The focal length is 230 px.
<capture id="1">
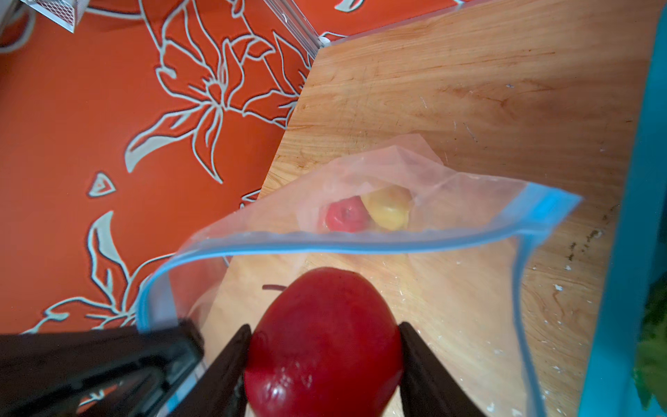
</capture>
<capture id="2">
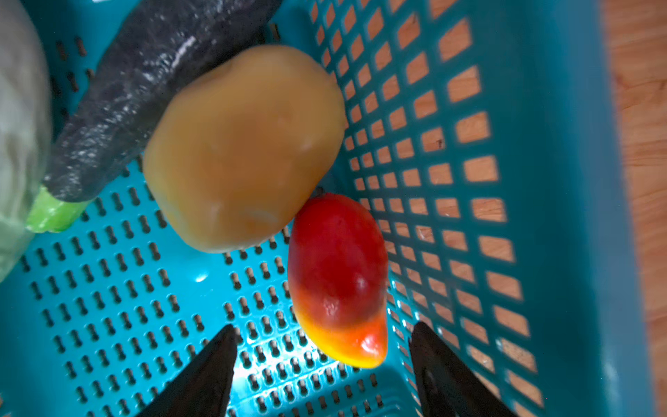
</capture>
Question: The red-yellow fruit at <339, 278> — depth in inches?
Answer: 4

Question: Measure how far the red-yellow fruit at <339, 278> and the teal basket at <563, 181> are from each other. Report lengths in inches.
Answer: 3

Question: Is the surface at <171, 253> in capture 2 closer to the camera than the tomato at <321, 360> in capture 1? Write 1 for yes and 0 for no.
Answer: 0

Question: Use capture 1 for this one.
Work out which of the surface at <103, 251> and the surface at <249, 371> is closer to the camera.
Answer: surface at <249, 371>

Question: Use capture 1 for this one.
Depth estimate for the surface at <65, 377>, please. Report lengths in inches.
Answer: 3

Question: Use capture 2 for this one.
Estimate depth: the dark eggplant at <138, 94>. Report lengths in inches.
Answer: 4

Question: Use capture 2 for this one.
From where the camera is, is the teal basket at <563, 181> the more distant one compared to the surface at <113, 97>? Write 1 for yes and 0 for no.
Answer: 0

